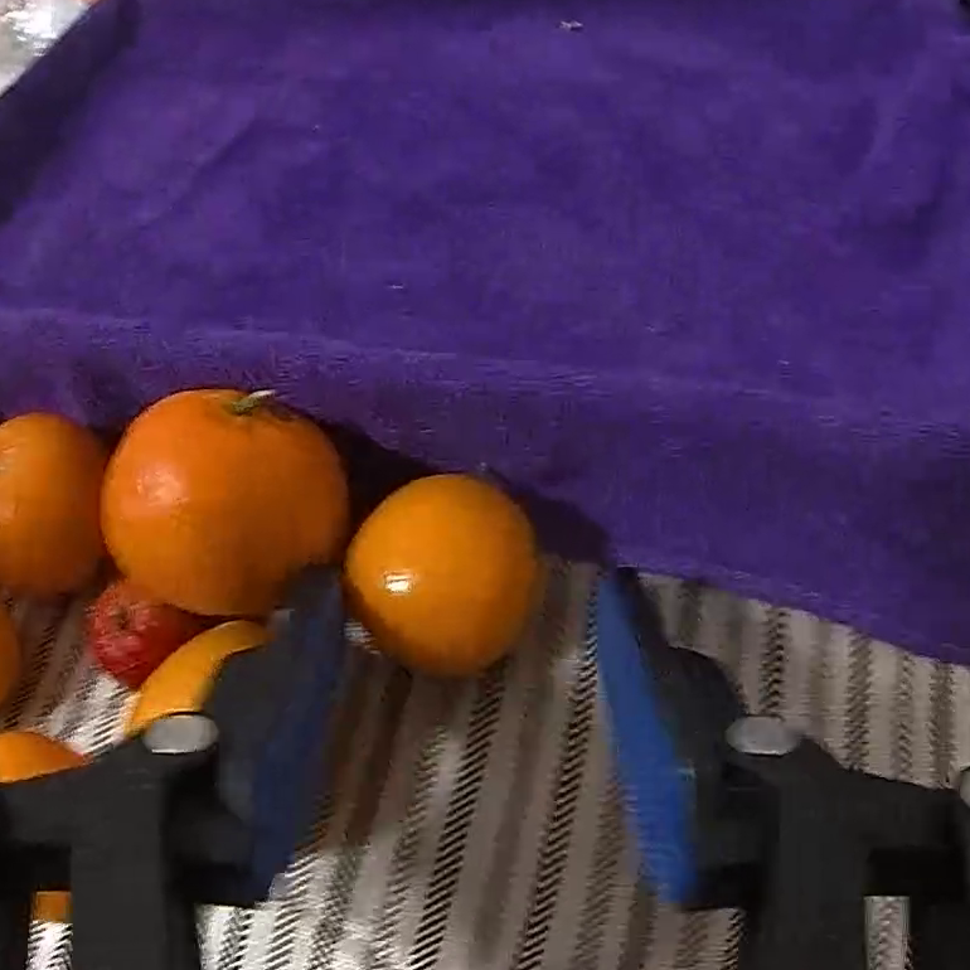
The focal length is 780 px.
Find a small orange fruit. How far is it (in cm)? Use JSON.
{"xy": [445, 564], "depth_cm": 10.8}
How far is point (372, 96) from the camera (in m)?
0.241
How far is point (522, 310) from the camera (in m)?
0.170
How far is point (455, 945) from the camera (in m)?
0.098
